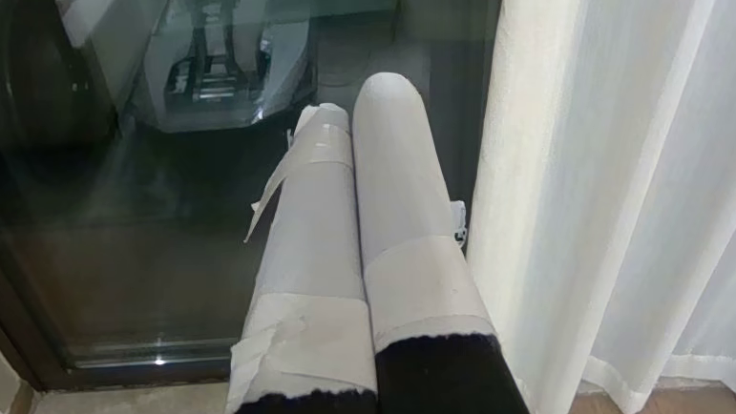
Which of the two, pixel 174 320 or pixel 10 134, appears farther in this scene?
pixel 174 320

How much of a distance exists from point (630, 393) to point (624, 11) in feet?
2.849

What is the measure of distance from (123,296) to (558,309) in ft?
2.732

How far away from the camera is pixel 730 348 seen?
1.347 meters

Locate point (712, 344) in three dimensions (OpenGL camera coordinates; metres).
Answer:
(0.700, -0.279, -1.350)

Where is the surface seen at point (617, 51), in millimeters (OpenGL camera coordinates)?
(293, 186, -745)

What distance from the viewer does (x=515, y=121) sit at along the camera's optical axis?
2.494 ft

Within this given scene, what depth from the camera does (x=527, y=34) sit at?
0.678 metres

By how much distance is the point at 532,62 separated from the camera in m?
0.706

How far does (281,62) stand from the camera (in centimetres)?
88.5

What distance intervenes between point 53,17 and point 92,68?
0.298 ft

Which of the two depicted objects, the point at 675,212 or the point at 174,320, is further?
the point at 174,320

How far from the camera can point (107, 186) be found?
1018mm

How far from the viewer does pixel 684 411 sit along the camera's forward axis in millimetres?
1344

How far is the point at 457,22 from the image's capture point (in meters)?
0.859

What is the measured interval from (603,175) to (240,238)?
633 millimetres

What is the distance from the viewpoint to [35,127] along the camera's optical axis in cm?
91.5

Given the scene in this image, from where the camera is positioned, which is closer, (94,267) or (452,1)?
(452,1)

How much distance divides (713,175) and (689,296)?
0.259m

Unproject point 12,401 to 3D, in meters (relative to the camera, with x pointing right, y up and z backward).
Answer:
(-0.774, -0.426, -1.283)

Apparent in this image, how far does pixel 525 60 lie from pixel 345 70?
295 millimetres
